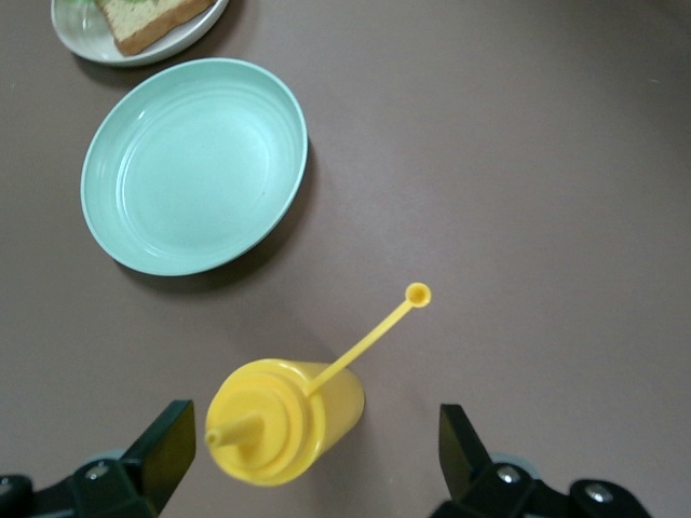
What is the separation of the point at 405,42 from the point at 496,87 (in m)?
0.09

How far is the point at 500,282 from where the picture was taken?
29.8 centimetres

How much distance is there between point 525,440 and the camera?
267 mm

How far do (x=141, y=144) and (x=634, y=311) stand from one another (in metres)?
0.42

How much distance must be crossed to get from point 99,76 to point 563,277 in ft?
1.54

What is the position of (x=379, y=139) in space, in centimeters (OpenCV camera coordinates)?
(2.6, -10.1, 34.7)

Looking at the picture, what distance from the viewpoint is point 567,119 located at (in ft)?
1.07

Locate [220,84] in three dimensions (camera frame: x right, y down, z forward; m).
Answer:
(-0.116, -0.160, 0.377)

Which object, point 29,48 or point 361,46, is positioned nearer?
point 361,46

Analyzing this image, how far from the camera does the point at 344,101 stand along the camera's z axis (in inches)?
14.33

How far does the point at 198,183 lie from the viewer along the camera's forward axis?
35.8 cm

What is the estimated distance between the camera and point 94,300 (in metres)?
0.35

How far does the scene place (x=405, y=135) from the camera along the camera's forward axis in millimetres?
345

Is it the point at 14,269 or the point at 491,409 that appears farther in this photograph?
the point at 14,269

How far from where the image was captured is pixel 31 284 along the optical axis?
36.3cm

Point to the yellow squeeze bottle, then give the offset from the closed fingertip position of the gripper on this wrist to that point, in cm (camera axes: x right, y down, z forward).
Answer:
(282, 420), offset (-1.3, -0.3, -1.5)

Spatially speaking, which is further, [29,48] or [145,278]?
[29,48]

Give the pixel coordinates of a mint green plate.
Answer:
(193,161)

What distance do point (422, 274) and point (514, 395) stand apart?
102mm
